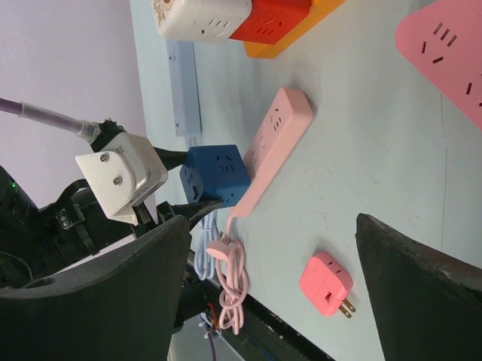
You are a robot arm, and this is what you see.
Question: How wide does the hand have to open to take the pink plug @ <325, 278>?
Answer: 2.8 inches

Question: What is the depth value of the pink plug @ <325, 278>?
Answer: That's 14.4 inches.

